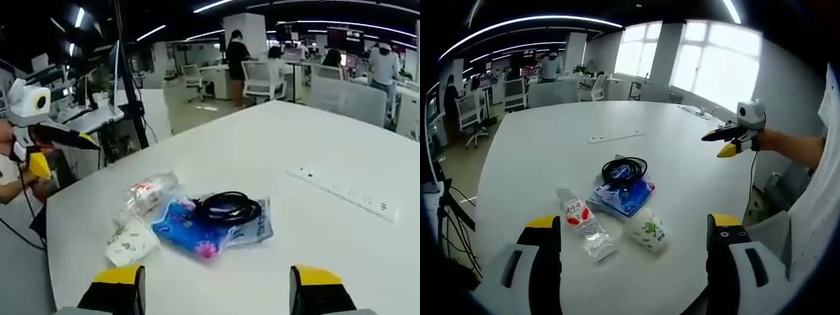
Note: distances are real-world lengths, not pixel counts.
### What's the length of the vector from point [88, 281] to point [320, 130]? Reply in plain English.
Close to 82.0 cm.

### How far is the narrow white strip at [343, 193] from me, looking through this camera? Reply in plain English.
Depth: 37.8 cm.

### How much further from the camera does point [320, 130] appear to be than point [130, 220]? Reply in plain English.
About 38.1 cm.

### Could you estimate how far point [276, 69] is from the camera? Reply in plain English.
Somewhere near 268.7 cm.

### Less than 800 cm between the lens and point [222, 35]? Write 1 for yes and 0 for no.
1

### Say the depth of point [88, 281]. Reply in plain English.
25.7 cm from the camera.

